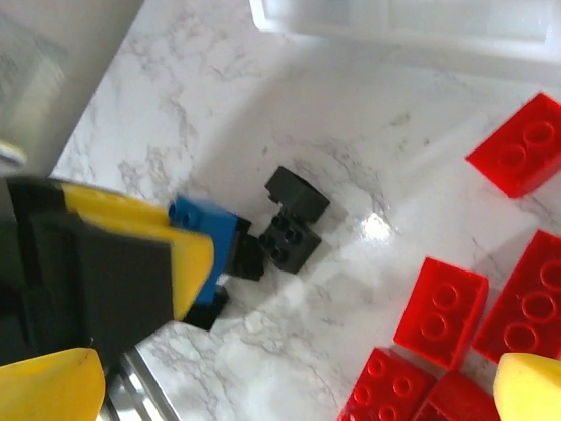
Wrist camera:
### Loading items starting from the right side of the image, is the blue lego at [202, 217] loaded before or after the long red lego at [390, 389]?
after

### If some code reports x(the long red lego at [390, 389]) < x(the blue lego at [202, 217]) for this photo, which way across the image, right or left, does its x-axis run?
left

